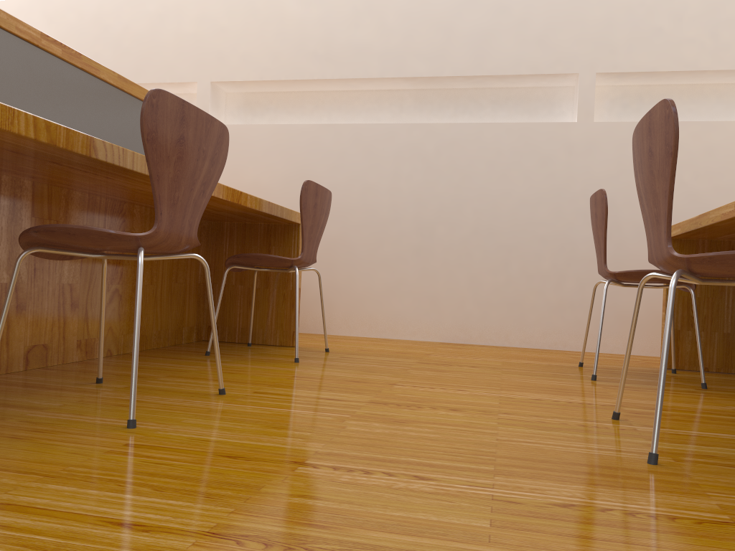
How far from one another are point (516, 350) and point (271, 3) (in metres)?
2.44

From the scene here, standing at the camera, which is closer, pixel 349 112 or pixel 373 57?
pixel 373 57

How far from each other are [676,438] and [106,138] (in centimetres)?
202

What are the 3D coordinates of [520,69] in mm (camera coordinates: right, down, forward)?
(826, -1112, 3430)

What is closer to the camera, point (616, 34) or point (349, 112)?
point (616, 34)

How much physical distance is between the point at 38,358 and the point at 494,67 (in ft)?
8.75

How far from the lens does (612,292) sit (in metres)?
3.31

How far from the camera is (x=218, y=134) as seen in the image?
156cm

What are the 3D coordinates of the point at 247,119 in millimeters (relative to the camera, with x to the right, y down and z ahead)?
(-751, -980, 3998)

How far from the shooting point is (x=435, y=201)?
3.51 m

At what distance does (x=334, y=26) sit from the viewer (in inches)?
144

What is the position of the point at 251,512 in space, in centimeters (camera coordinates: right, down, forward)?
(-15, 31, 83)

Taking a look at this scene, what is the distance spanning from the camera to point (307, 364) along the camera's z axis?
230cm

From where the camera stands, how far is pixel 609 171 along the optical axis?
10.9ft

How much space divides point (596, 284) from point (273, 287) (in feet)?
4.56

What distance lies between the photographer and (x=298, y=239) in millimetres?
2875

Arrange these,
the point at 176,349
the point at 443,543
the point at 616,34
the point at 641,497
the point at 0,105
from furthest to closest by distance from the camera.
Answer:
the point at 616,34, the point at 176,349, the point at 0,105, the point at 641,497, the point at 443,543

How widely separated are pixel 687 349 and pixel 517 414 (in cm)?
149

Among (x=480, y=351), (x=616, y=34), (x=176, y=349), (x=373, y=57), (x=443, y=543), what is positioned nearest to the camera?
(x=443, y=543)

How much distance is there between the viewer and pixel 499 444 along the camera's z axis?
1.26m

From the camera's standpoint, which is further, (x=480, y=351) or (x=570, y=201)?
(x=570, y=201)

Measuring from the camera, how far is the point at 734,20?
3.21m

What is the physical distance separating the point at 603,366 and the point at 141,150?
2092 millimetres
